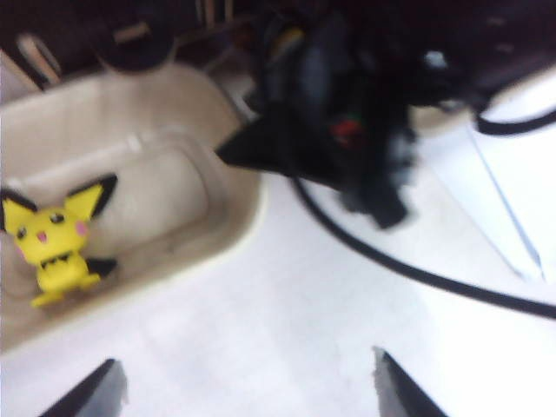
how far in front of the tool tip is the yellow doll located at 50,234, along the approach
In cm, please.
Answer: 11.6 centimeters from the fingertips.
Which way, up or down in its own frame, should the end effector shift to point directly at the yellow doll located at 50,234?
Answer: It's down.
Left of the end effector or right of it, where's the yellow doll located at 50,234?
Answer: For the yellow doll located at 50,234, it's left.
